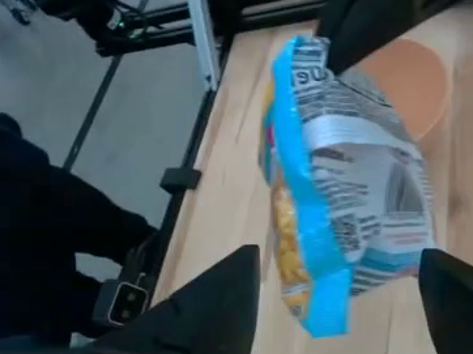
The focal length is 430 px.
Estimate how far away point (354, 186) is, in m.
0.134
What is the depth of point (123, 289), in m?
0.457
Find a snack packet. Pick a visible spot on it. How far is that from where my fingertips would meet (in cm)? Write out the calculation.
Where the fingertips would meet: pixel (342, 264), depth ~ 10.9 cm
Snack packet: pixel (341, 162), depth ~ 13.2 cm
Ahead = object depth - fingertip depth = 13.2 - 10.9 = 2.3 cm
Right of the fingertips ~ 0.2 cm
Down from the fingertips ~ -2.8 cm
Total distance = sqrt(ahead**2 + right**2 + down**2) = sqrt(2.3**2 + 0.2**2 + (-2.8)**2) = 3.6 cm
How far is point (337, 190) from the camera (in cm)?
12.8
